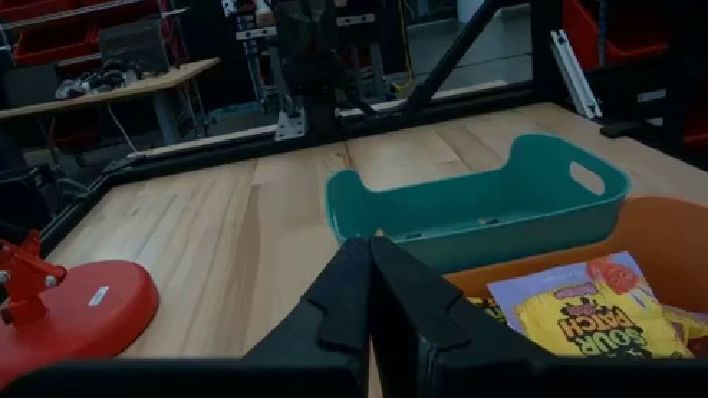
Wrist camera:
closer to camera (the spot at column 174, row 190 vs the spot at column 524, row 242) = the spot at column 524, row 242
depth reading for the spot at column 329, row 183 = 15.8 inches
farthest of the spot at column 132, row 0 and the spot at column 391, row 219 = the spot at column 132, row 0
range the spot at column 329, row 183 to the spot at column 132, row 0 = 136.9 inches
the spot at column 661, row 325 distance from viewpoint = 9.9 inches
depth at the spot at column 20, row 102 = 99.5 inches
